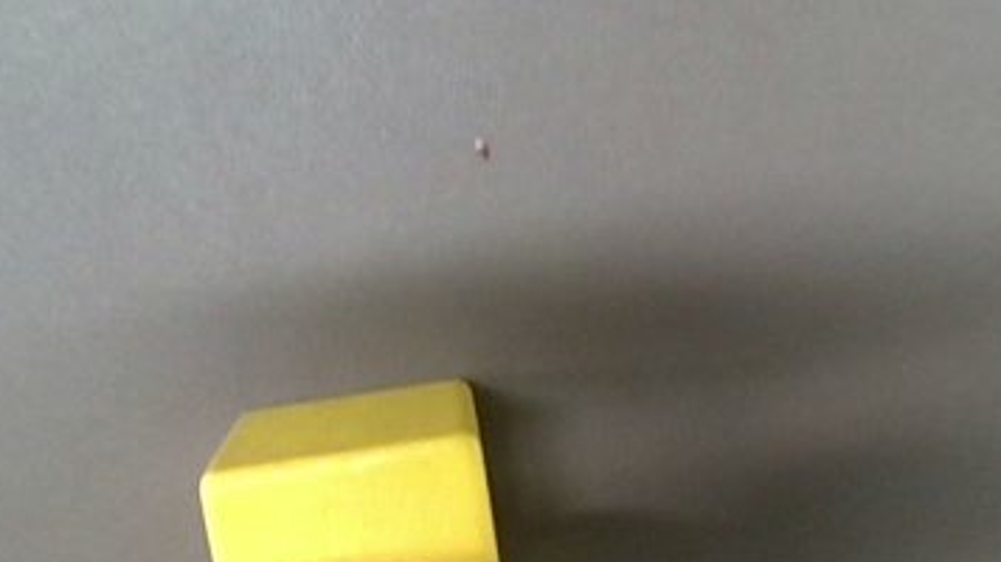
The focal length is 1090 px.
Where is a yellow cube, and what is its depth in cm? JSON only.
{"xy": [355, 493], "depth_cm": 18.9}
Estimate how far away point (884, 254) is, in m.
0.23
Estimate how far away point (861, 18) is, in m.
0.22
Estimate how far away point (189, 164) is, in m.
0.22
